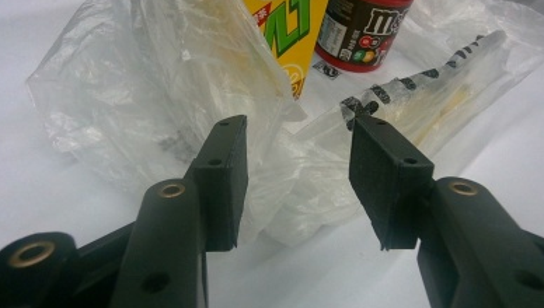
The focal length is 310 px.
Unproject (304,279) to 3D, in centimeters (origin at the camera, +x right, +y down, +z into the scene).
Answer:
(1.6, 5.9, 14.3)

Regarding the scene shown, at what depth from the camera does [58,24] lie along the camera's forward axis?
0.240 meters

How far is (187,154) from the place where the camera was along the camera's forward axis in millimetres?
175

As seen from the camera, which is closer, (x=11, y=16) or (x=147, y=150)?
(x=147, y=150)

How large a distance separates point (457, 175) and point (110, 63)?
8.88 inches

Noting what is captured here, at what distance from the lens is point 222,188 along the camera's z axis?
7.8 cm

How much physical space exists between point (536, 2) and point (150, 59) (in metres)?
0.578

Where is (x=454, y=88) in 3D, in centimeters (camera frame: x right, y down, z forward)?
(11.4, -4.1, 18.5)

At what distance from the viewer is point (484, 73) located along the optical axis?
19.8cm

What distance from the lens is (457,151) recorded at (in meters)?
0.213

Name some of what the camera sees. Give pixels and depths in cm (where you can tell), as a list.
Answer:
- bag (299, 184)
- yellow carton (285, 23): 16.4 cm
- small dark red-lidded tub (365, 23): 21.9 cm

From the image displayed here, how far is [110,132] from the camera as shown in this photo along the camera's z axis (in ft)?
0.551

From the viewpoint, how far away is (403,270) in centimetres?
15.3

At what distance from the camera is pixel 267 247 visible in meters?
0.152

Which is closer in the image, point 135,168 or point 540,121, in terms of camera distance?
point 135,168

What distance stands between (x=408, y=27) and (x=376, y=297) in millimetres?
230

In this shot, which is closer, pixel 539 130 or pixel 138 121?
pixel 138 121

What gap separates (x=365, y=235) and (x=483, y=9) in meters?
0.221
